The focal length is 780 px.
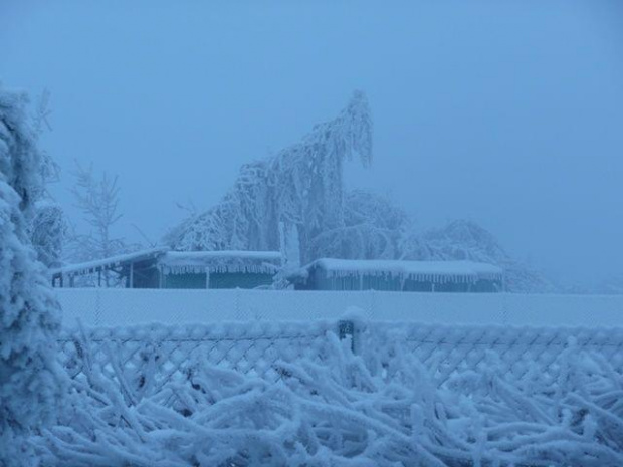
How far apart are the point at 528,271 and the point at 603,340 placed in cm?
3535

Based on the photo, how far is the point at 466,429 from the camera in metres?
1.99

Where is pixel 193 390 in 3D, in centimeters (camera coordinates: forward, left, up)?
(226, 34, -45)

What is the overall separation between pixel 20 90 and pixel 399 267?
21.5m

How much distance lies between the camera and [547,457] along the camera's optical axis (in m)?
1.99

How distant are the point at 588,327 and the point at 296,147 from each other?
2850cm

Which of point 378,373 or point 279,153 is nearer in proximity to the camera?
point 378,373

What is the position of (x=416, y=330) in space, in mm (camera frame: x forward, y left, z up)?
(3695, -498, -462)

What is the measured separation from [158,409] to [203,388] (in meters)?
0.44

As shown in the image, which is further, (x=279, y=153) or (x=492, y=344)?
(x=279, y=153)

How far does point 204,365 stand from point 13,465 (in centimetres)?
52

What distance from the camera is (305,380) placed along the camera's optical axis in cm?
205

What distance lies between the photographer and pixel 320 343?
11.1 feet

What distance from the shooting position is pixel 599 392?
7.42 feet

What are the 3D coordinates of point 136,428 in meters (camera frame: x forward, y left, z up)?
(2.04, 0.46, -0.51)

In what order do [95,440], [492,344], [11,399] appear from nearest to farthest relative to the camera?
[11,399]
[95,440]
[492,344]

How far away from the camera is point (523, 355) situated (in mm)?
4004

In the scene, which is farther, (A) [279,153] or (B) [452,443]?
(A) [279,153]

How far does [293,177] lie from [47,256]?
1404cm

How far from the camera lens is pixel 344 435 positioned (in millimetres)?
2016

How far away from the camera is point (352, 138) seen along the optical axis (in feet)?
105

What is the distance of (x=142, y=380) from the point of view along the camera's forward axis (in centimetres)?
300

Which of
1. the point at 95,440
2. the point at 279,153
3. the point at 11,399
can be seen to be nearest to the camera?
the point at 11,399
